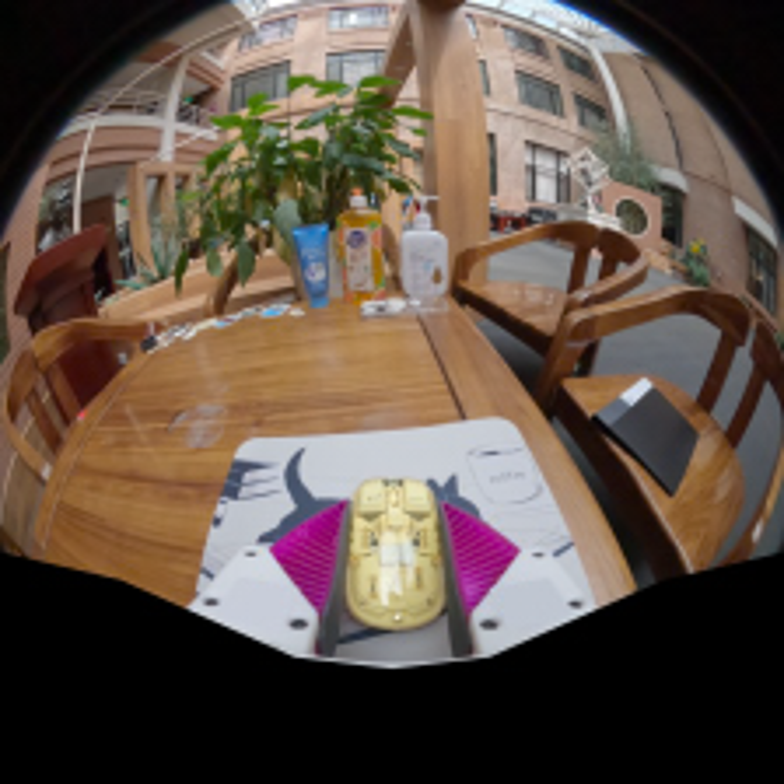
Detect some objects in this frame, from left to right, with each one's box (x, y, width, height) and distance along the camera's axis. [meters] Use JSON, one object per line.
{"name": "white printed placemat", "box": [200, 416, 392, 246], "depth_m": 0.226}
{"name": "wooden armchair", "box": [203, 256, 91, 62], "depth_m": 1.410}
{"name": "blue squeeze tube", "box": [290, 224, 39, 84], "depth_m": 0.496}
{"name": "orange soap bottle", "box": [336, 189, 49, 115], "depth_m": 0.512}
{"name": "white pump bottle", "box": [402, 196, 46, 116], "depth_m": 0.513}
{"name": "wooden armchair", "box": [452, 220, 196, 137], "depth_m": 0.886}

